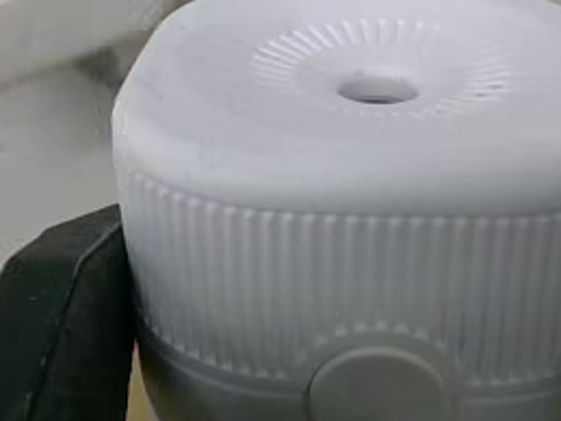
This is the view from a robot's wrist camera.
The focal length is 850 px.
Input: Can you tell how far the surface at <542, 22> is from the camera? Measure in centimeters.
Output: It's 10.3 cm away.
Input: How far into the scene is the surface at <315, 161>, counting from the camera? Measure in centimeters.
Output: It's about 7.2 cm away.
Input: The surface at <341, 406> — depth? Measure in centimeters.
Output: 8.0 cm, roughly.
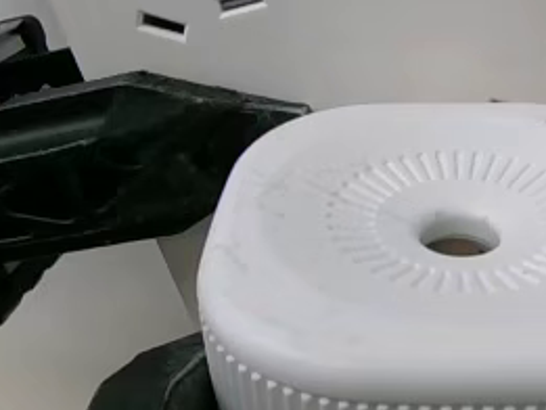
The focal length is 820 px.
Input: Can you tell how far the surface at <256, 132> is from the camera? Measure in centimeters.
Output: It's 14.3 cm away.
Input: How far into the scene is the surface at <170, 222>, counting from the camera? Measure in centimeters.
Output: It's about 15.1 cm away.
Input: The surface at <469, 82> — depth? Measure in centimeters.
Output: 14.1 cm, roughly.
